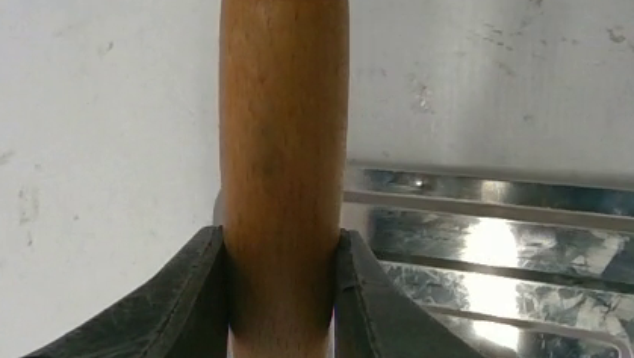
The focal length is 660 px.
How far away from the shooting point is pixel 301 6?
0.101 meters

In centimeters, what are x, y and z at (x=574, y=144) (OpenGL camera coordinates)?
(10.5, 1.4, -26.9)

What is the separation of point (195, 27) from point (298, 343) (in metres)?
0.236

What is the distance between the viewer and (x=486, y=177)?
285mm

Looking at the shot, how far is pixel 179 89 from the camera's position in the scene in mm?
338

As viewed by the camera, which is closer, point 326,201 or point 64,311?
point 326,201

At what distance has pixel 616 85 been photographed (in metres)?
0.259

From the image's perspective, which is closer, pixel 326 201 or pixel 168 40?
pixel 326 201

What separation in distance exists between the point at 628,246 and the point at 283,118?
0.210 m

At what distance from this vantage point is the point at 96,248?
381 millimetres

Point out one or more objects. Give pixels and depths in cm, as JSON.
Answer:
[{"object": "rolling pin", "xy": [282, 144], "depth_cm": 11.1}]

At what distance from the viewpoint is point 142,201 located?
36.1cm

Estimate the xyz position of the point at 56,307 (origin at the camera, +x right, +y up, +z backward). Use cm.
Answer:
(-16.1, -7.9, -40.2)

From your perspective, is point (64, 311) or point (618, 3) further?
point (64, 311)

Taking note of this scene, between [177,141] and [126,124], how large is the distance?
1.34 inches

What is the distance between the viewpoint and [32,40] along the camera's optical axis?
370 mm

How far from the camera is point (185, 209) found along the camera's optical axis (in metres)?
0.350

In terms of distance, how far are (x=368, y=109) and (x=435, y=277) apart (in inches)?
3.26
